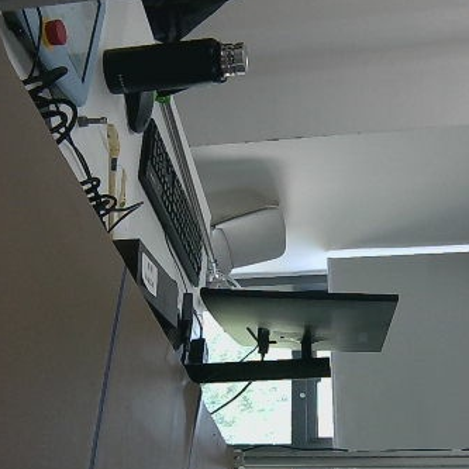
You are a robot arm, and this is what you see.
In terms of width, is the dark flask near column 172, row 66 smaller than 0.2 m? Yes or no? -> yes
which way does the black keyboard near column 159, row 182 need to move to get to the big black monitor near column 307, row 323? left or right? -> right
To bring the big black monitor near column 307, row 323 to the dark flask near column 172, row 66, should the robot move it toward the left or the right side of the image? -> left
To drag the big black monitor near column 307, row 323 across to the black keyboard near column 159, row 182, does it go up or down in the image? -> up
